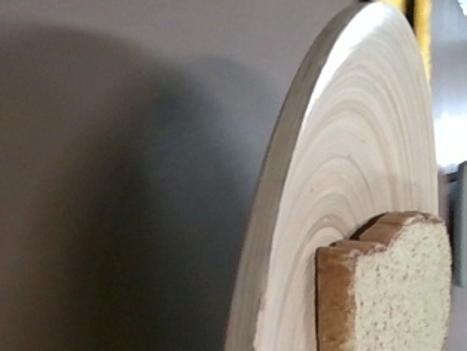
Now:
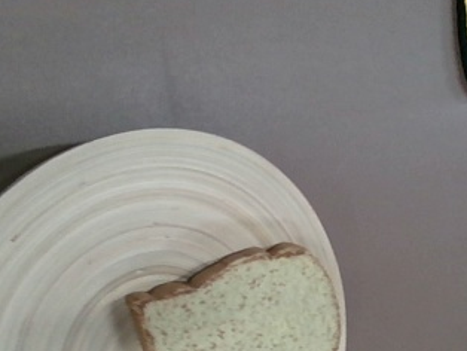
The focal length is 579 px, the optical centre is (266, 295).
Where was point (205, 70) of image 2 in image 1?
[166, 68]
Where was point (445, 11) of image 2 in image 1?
hidden
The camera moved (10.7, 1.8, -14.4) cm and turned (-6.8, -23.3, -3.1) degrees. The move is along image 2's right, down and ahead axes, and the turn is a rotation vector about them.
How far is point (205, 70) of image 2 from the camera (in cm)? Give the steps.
Match in image 1: (166, 68)
Lens distortion: small
Corrected for the turn = (166, 68) rotated by (6.8, 23.3, 3.1) degrees = (422, -20)
Parallax in x = 422 - 205 = 217 px
Pixels from centre = 422 - 266 = 156 px
Depth = (focal length · move right - pixels from centre · move ahead) / parallax = (579 · 10.7 - 156 · (-14.4)) / 217 = (6195.3 - (-2246.4)) / 217 = 8441.7 / 217 = 38.9 cm
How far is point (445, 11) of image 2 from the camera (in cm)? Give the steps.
Match in image 1: hidden, so can't triangulate
Depth by eye ≈ 55.6 cm
